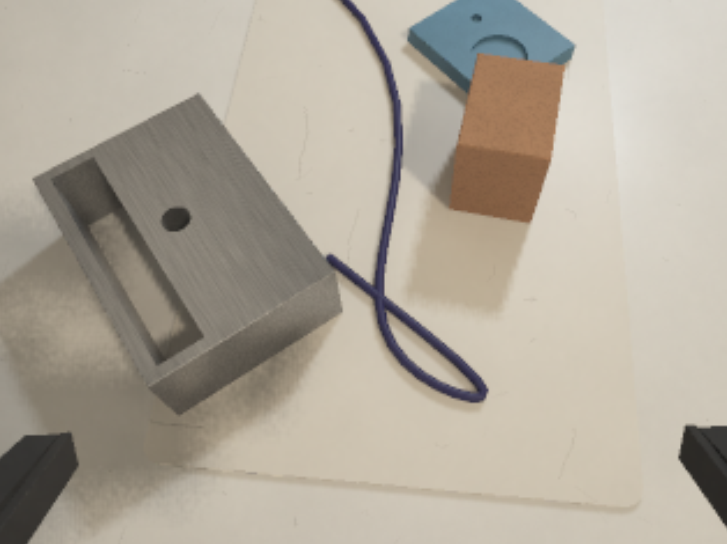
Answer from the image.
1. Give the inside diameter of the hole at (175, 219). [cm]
1.5
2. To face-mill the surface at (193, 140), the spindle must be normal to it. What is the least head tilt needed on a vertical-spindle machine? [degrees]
0
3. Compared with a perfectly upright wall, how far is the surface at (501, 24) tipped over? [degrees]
88
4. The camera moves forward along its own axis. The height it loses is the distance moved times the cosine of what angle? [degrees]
28
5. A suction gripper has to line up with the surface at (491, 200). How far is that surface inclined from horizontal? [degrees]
90
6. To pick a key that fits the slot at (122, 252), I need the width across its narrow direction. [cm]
2.4
